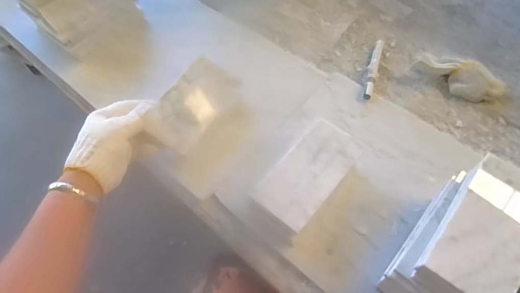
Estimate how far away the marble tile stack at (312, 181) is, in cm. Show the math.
Opposite edges: (345, 132), (261, 229)
True size ≈ 17.2 cm
Size in pixels = √((345 - 261)² + (229 - 132)²) = 128 px
Focal length ≈ 370 px
Depth = focal length × true size / size in pixels = 370 × 17.2 / 128 = 49.7 cm
